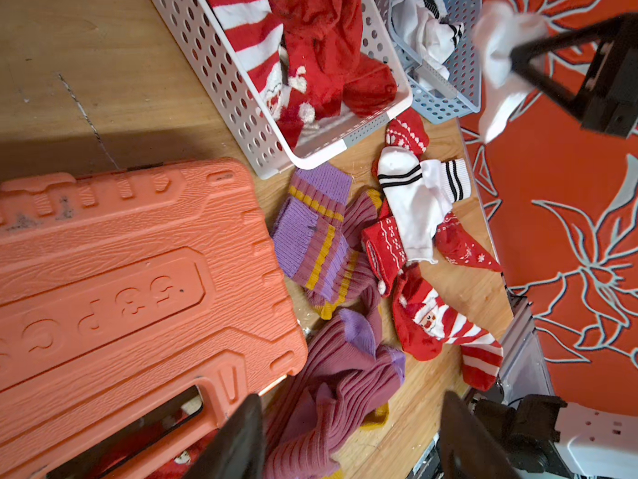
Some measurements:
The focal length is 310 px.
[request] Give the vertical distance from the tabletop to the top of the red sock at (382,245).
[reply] About 4.5 cm.
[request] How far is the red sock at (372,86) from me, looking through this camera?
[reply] About 38.8 cm.
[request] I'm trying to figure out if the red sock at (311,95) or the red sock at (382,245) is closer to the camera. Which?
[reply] The red sock at (311,95).
